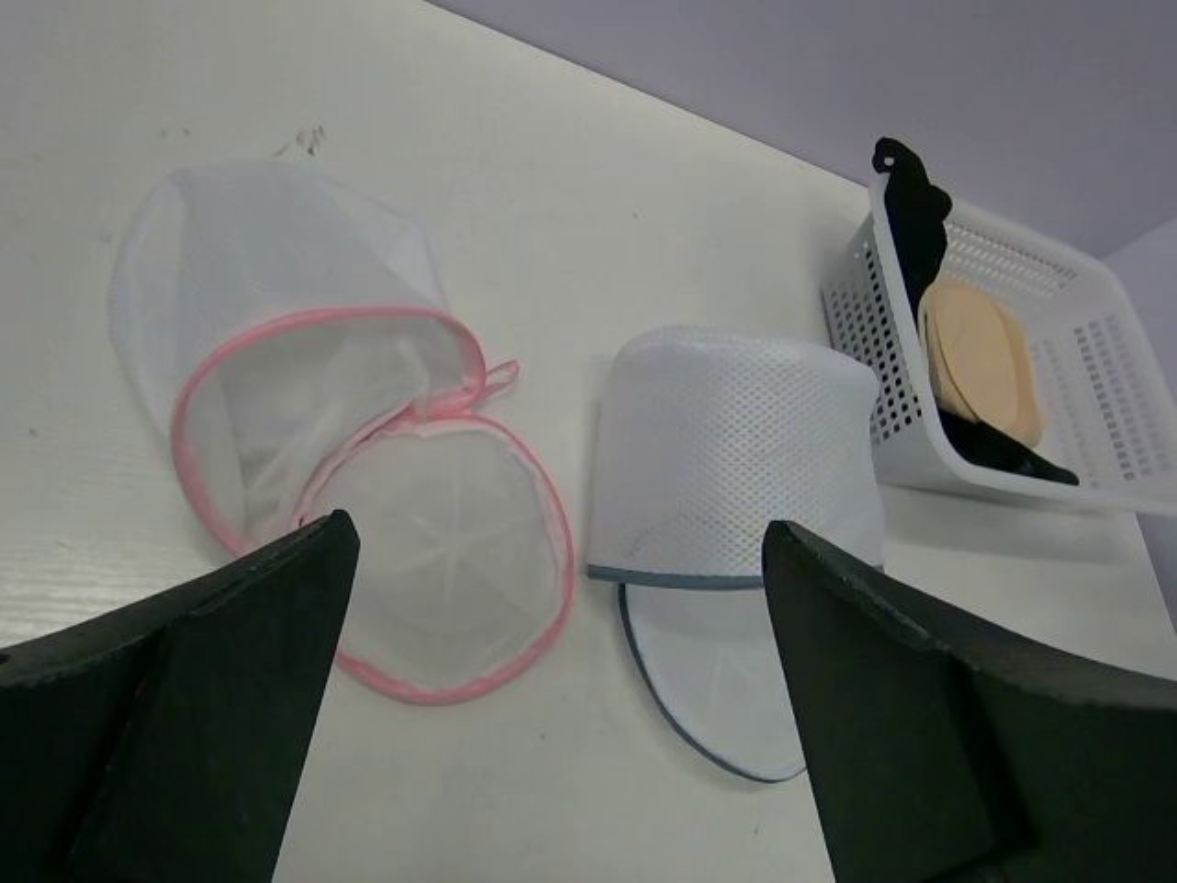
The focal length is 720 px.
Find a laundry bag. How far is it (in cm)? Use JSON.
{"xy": [297, 354], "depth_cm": 36.2}
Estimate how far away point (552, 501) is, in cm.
43.9
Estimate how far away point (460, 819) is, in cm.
35.8
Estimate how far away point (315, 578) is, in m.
0.13
